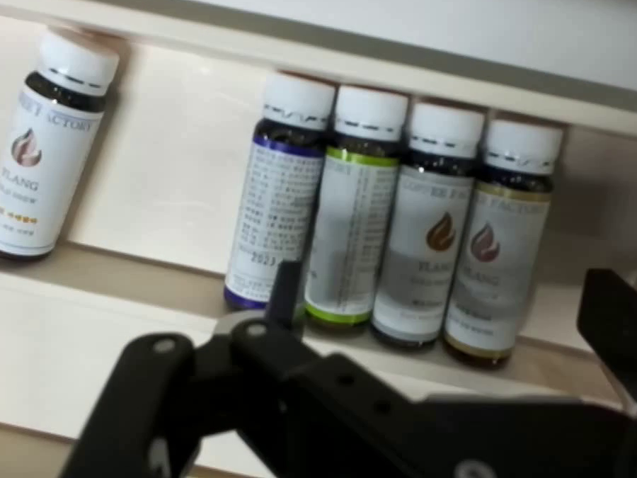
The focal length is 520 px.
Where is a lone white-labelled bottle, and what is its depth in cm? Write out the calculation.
Pixel: (44, 158)
Edges: (7, 255), (84, 37)
Span in the image = √((84 − 7)² + (255 − 37)²) = 231 px
Real span ≈ 7.9 cm
Depth = focal length × real span / span in the image = 520 × 7.9 / 231 = 17.8 cm
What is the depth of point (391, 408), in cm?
8.5
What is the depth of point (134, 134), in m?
0.188
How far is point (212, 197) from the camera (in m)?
0.192
